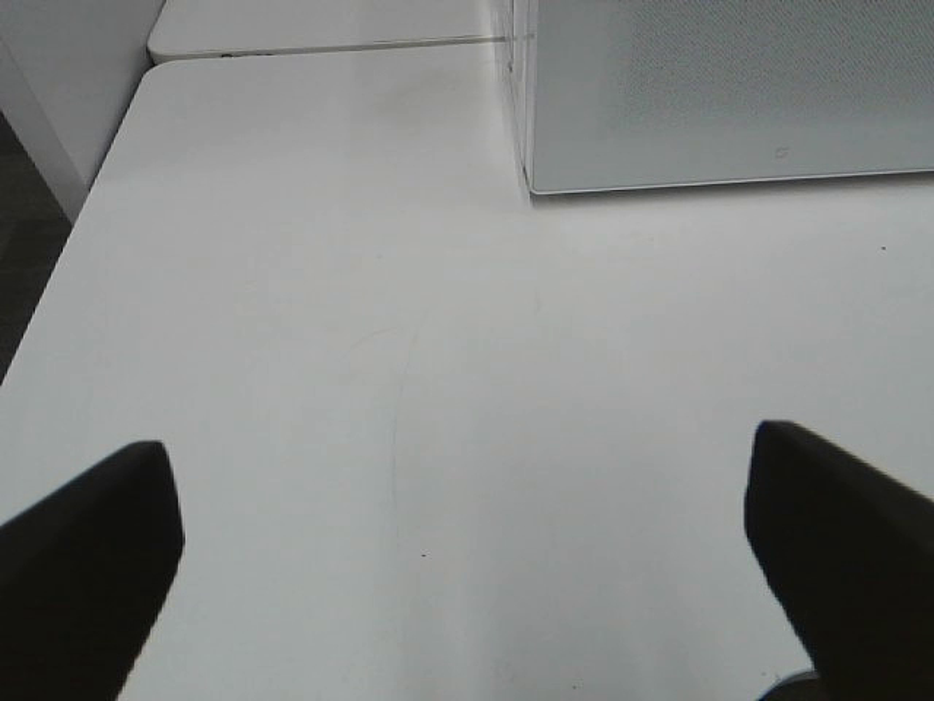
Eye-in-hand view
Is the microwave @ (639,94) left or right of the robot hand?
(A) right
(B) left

(A)

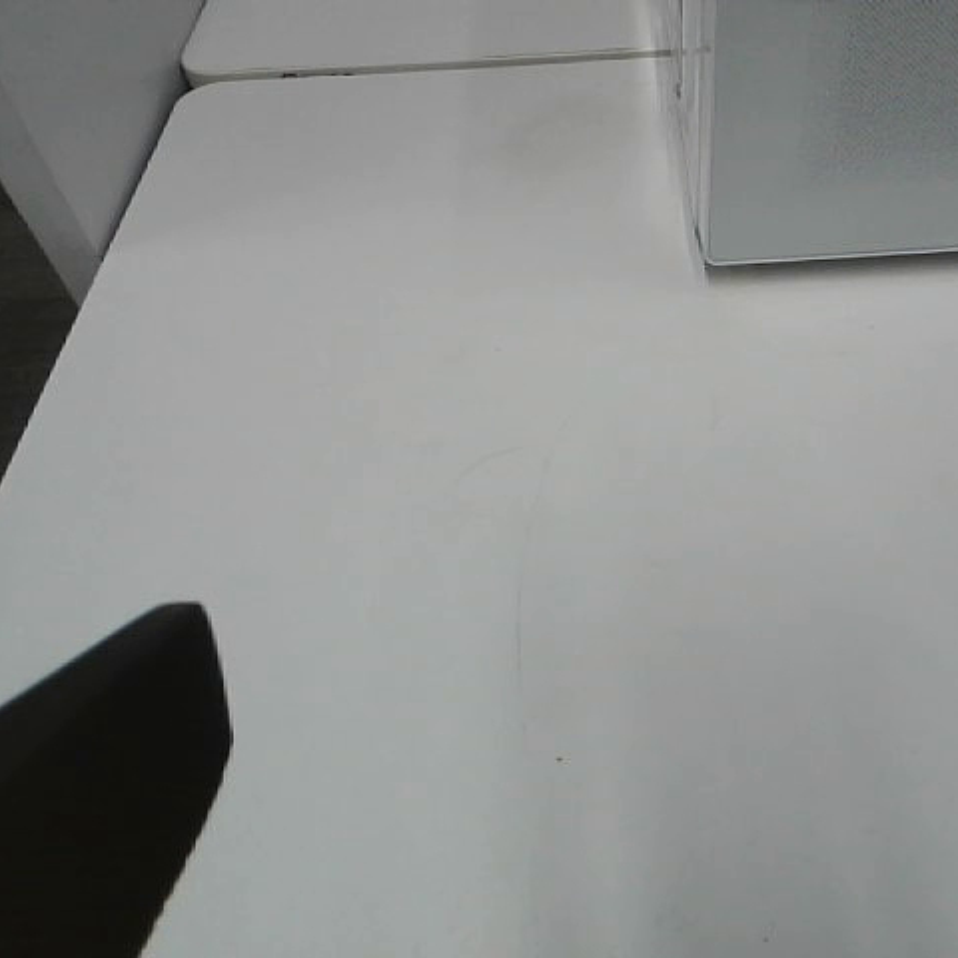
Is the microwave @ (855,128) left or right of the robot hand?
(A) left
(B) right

(B)

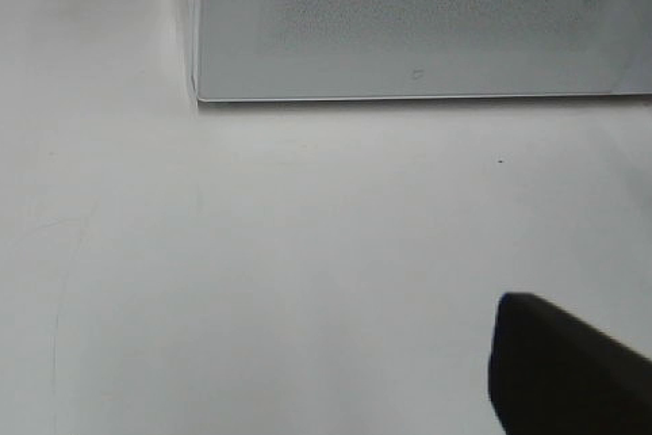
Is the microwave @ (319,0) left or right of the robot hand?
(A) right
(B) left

(A)

